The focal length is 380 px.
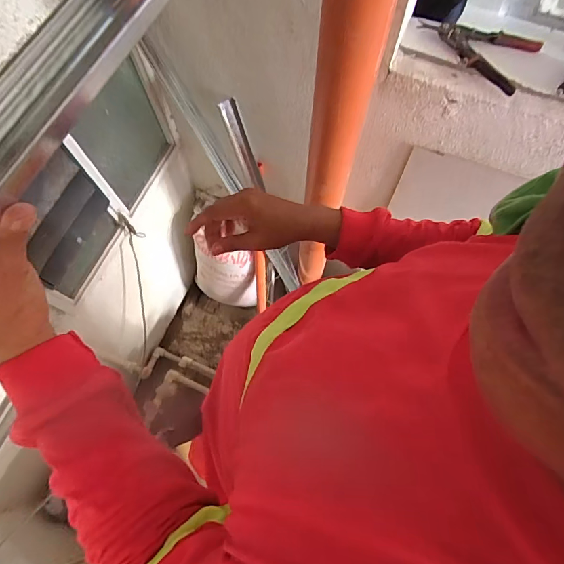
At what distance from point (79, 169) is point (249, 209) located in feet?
2.152

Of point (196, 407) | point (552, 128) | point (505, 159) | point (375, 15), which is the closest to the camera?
point (375, 15)

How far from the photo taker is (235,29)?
0.811m

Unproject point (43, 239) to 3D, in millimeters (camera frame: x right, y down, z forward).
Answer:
(-549, -97, 875)

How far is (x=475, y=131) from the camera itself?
2.578 ft

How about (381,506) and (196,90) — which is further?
(196,90)

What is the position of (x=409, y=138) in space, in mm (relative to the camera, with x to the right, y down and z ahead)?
(298, -334, 886)

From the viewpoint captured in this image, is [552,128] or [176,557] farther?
[552,128]

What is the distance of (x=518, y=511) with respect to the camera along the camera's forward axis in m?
0.132

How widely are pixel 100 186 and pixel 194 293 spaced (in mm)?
1024

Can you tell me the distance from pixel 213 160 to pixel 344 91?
0.608 meters

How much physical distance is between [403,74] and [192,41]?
47.2cm

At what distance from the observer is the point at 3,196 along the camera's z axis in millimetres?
228

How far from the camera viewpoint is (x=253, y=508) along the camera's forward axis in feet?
0.625

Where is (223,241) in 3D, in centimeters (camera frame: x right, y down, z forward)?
(-7.2, -4.9, 46.6)

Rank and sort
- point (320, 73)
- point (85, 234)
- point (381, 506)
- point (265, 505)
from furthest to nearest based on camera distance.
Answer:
point (85, 234), point (320, 73), point (265, 505), point (381, 506)

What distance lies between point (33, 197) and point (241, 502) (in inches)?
33.41

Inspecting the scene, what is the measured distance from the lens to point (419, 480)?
152 mm

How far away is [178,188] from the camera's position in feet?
4.625

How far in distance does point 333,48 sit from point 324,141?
8.98 inches

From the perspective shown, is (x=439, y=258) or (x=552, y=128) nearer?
(x=439, y=258)

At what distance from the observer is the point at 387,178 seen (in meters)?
1.028

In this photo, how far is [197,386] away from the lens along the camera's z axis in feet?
5.494
